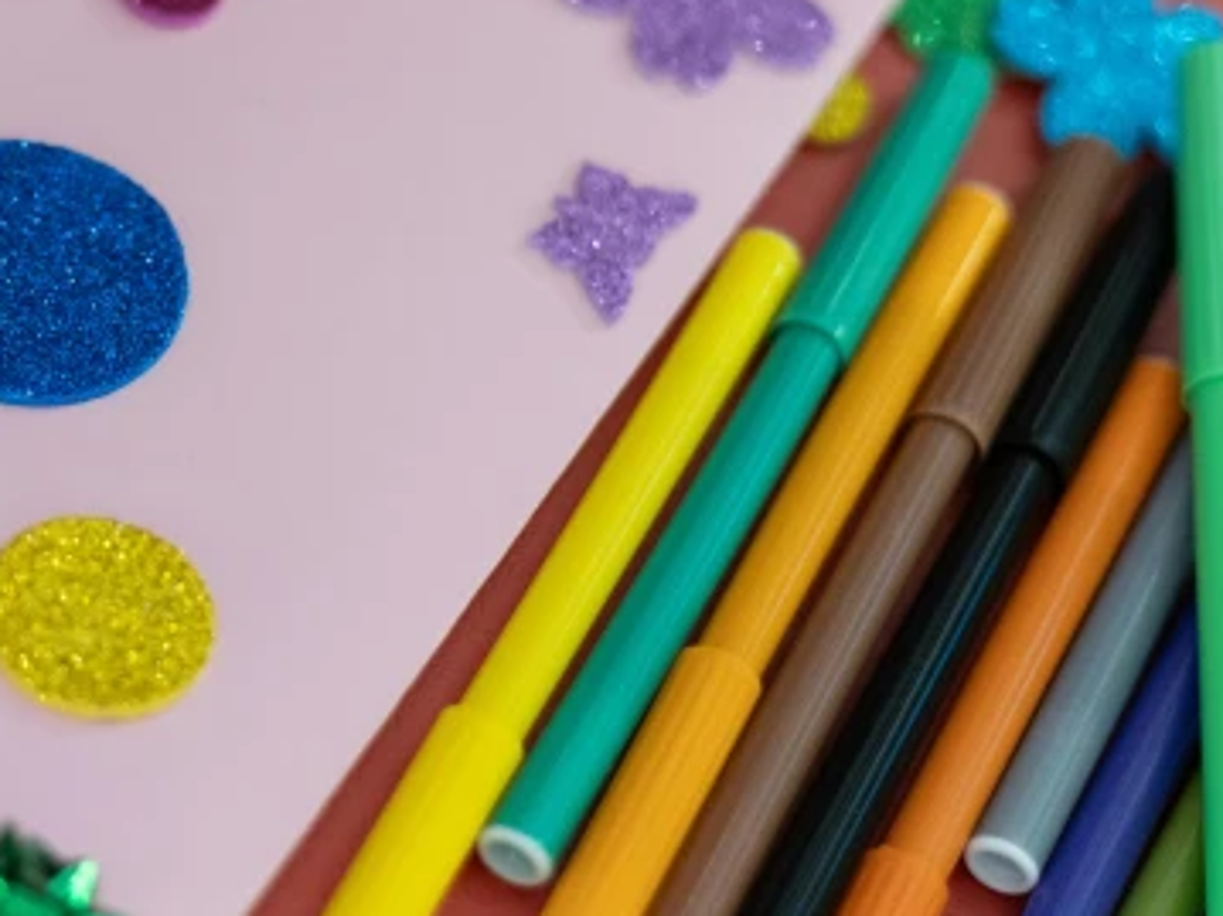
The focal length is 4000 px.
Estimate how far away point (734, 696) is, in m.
0.517
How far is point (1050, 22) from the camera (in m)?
0.594
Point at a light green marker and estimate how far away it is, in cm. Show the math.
Position in the image: (737, 475)
Edge pixels: (505, 876), (976, 59)
Size in pixels = √((976 − 505)² + (876 − 59)²) = 943 px
Real size ≈ 12.7 cm
Depth = focal length × real size / size in pixels = 4000 × 12.7 / 943 = 53.9 cm
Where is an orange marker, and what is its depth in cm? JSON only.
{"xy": [737, 648], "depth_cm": 52.2}
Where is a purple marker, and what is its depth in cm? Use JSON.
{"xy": [1173, 665], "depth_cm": 53.0}
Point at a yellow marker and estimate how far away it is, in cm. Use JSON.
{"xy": [499, 709], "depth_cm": 51.6}
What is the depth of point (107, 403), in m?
0.531
